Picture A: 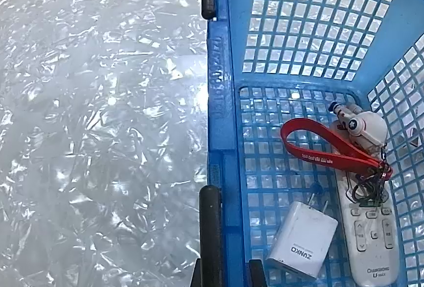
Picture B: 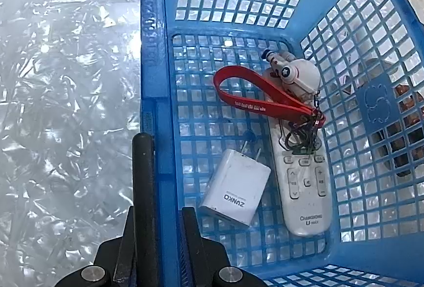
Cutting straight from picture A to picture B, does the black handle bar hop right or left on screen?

Left.

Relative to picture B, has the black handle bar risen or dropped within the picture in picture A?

Dropped.

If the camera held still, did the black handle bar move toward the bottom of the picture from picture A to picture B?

No.

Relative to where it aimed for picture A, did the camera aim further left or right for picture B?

Right.

